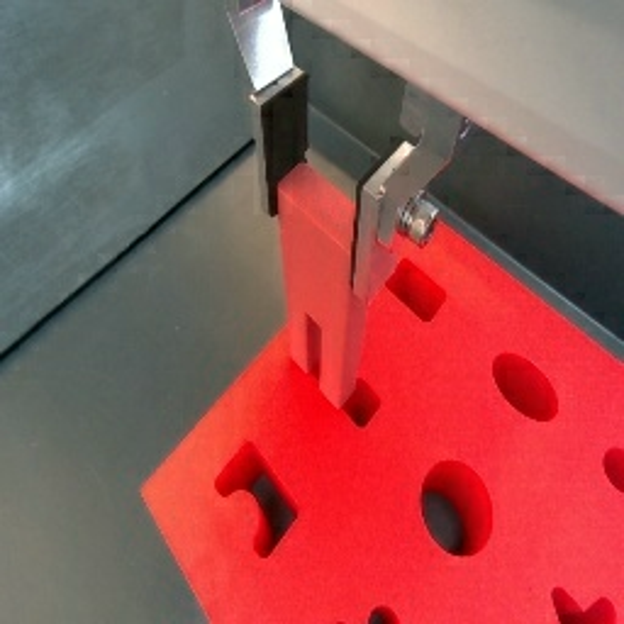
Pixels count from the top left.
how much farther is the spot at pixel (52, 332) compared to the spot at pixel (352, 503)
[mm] 112 mm
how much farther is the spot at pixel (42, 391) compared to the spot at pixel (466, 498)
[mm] 74 mm
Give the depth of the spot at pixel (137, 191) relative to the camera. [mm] 335 mm
